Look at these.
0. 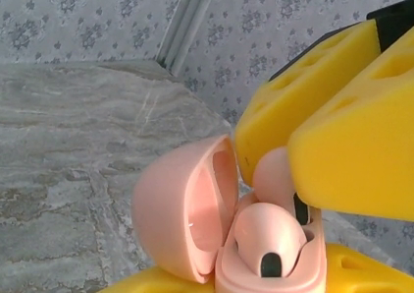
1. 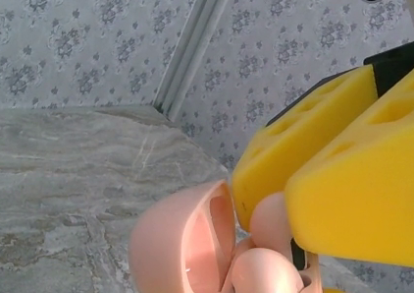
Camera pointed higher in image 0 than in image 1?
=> no
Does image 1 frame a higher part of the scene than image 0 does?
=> yes
